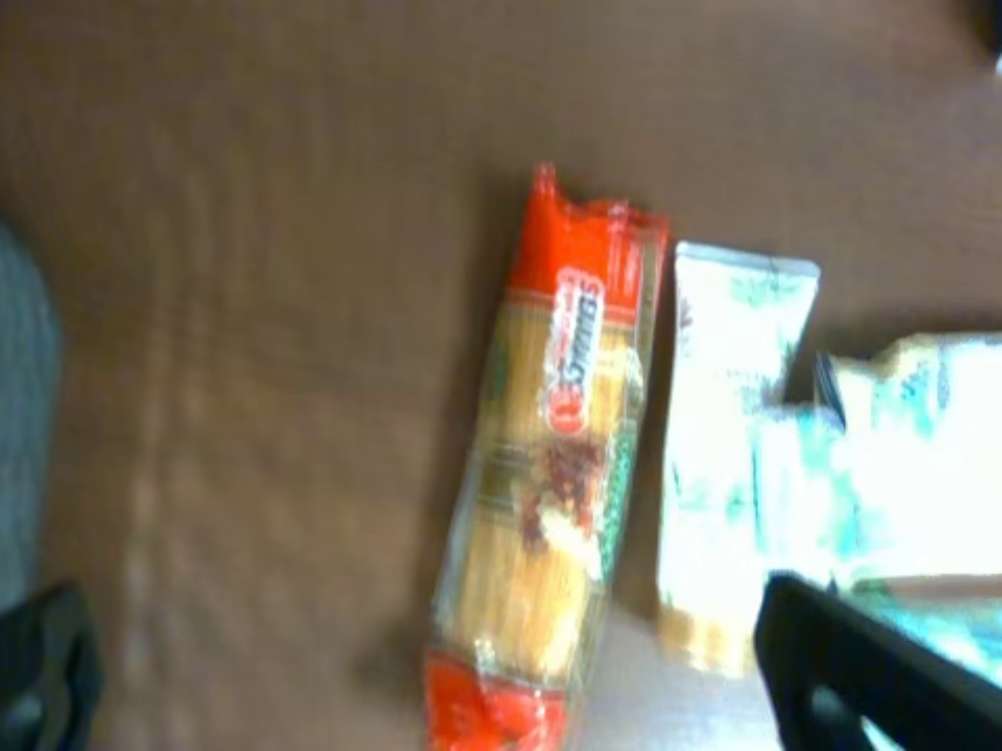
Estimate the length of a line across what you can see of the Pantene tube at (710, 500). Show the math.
Real span ≈ 21.4 cm
Endpoints: (687, 653), (749, 255)
Span in the image = sqrt((749 - 687)^2 + (653 - 255)^2) = 403 px
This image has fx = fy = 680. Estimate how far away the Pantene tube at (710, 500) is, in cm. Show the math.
Distance from the camera = focal length * real span / span in the image = 680 * 21.4 / 403 = 36.1 cm
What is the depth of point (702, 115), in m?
0.390
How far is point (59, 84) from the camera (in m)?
0.350
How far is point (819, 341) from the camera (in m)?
0.387
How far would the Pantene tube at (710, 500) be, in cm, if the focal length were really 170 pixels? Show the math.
Distance from the camera = focal length * real span / span in the image = 170 * 21.4 / 403 = 9.0 cm
